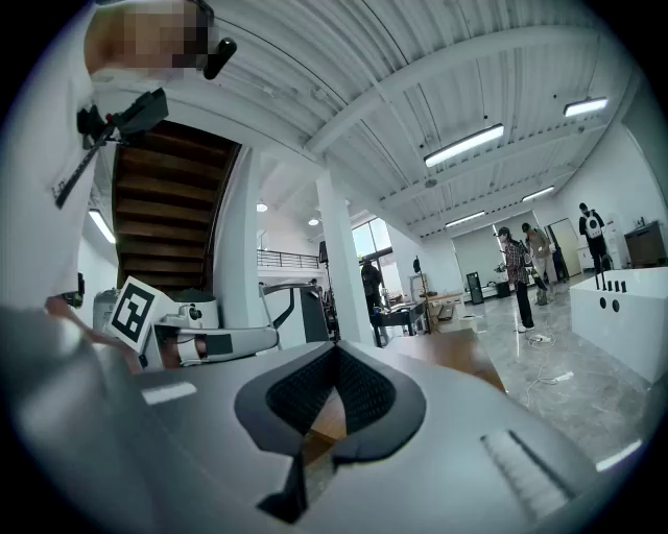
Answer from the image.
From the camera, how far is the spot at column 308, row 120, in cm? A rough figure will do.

132

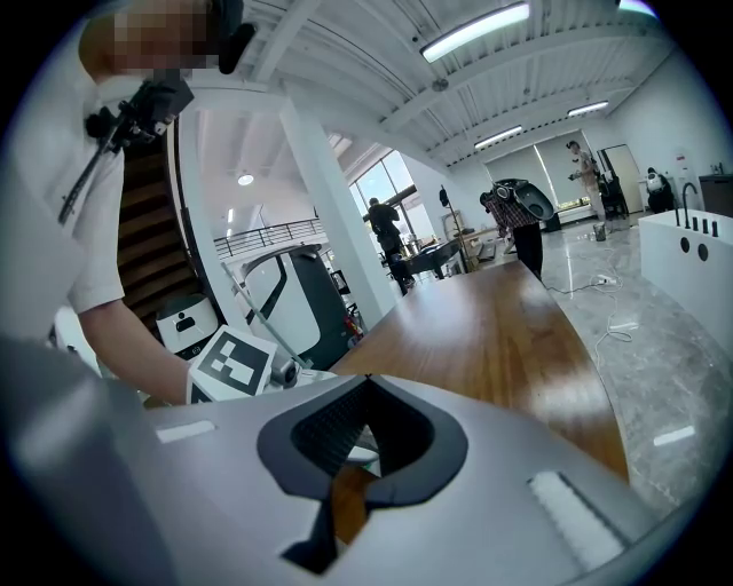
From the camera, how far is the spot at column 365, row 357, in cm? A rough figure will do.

49

